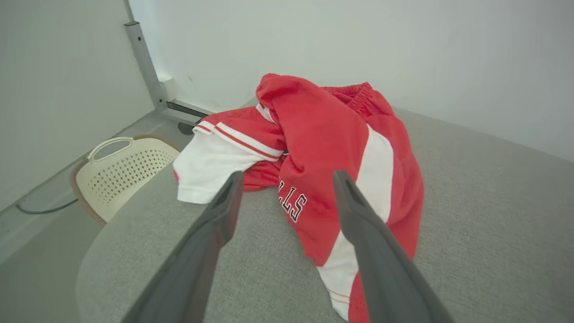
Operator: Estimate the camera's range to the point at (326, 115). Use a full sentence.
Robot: The picture puts the point at (326, 115) at a depth of 8.8 in.
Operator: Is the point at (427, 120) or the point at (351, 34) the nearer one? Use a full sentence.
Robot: Comparing the point at (427, 120) and the point at (351, 34), the smaller distance from the camera belongs to the point at (427, 120).
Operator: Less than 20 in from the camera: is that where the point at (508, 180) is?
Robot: Yes
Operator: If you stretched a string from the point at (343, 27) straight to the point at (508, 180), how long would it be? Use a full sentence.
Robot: Between the point at (343, 27) and the point at (508, 180), the distance is 18.5 in.
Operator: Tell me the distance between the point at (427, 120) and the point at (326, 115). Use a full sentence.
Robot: The straight-line distance between the point at (427, 120) and the point at (326, 115) is 11.0 in.
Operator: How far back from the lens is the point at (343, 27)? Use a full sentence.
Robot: The estimated depth of the point at (343, 27) from the camera is 20.7 in.
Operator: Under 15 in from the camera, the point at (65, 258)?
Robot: No
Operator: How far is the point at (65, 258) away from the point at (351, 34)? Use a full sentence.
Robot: The distance from the point at (65, 258) to the point at (351, 34) is 37.3 in.
